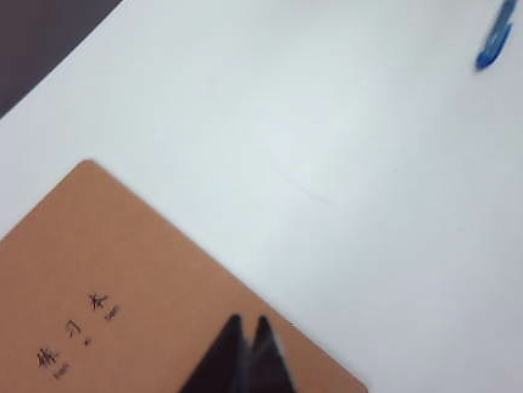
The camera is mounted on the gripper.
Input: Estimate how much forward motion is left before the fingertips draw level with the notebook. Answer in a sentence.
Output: The along-axis distance from the fingertips to the notebook works out to 202 mm.
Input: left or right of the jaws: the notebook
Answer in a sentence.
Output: Relative to the gripper, the notebook is on the left.
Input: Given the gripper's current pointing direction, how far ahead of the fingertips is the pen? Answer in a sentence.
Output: To be level with the pen, the gripper must still advance 387 mm.
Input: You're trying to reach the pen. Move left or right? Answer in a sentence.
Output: In this image, the pen sits on the gripper's right.
